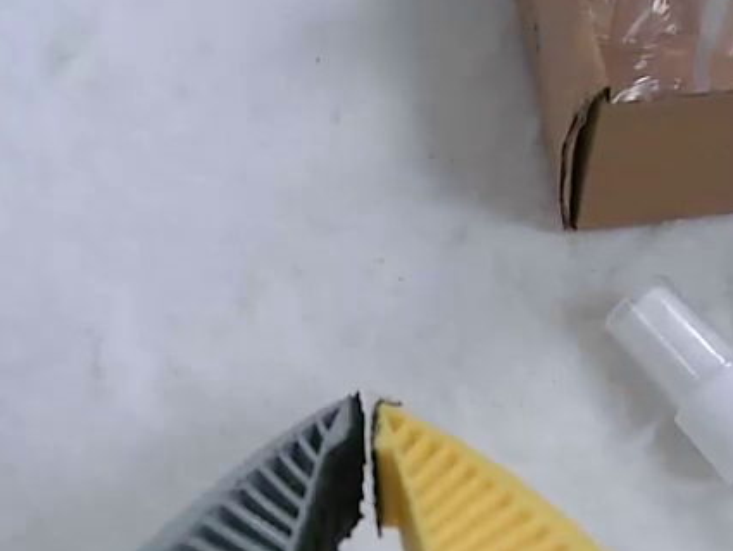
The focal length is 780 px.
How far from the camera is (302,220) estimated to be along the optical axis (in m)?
0.203

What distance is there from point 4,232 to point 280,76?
85 millimetres

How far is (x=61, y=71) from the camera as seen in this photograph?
0.779 feet

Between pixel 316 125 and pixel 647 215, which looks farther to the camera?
pixel 316 125

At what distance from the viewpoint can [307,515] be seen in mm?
101

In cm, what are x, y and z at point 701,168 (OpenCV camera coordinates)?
(7.3, -2.3, 16.5)

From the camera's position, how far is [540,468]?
0.547 ft

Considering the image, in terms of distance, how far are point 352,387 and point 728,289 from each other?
0.091 m

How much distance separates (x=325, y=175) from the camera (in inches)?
8.21

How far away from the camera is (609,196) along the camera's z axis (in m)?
0.173

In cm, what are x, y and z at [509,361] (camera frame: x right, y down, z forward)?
(3.3, 2.0, 17.8)

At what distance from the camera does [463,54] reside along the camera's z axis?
0.221 meters

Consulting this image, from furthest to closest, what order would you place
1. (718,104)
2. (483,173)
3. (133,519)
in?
(483,173) > (133,519) > (718,104)

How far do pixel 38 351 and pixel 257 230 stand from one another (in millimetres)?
60

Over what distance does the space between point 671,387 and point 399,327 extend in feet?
0.206

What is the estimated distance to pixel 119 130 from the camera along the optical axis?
22.5cm

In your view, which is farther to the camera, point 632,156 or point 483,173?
point 483,173

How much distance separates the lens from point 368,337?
7.31 inches

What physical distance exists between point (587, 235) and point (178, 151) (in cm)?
11.3

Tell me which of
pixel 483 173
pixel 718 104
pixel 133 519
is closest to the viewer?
pixel 718 104

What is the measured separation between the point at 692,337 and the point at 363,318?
75 mm

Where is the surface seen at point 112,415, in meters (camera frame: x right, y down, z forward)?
(-0.059, 0.032, 0.185)

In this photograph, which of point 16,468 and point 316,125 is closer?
point 16,468
